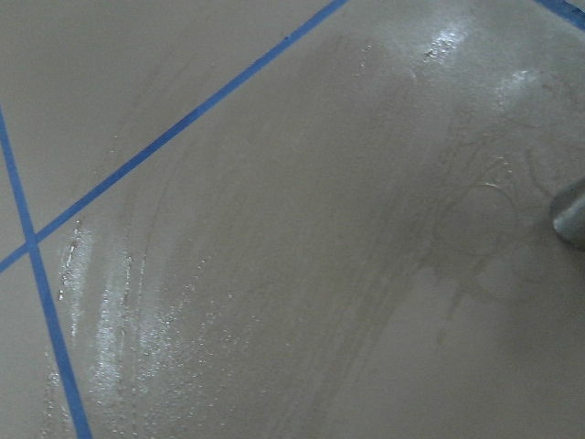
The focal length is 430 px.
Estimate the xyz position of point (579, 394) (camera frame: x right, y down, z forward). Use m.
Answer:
(0.128, 0.077, 0.189)

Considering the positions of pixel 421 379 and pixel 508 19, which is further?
pixel 508 19

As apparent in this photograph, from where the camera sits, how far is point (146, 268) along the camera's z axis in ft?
0.92

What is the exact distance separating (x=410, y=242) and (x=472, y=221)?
0.111 ft

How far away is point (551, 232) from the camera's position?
215mm

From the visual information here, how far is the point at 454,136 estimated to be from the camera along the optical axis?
24.7 centimetres

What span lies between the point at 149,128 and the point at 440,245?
9.01 inches

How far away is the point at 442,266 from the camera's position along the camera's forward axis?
8.80 inches

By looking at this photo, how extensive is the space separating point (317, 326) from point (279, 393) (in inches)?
1.61

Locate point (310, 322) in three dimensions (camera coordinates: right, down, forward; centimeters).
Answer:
(1.0, 5.5, 23.3)

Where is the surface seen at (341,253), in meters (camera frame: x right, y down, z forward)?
(0.027, 0.018, 0.240)

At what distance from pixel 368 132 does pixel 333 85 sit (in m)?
0.04

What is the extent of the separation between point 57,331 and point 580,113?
0.35 meters

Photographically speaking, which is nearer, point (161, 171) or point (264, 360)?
point (264, 360)

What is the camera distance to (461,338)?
0.683 feet

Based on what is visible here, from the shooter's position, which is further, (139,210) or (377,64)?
(139,210)

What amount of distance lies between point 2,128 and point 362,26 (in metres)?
0.34

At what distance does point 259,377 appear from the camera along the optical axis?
0.764 feet

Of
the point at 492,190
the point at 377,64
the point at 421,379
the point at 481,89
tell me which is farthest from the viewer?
the point at 377,64

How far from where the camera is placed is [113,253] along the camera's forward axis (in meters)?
0.29

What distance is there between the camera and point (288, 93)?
291mm

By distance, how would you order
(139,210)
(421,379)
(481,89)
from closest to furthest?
(421,379) < (481,89) < (139,210)

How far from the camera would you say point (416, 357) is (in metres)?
0.21
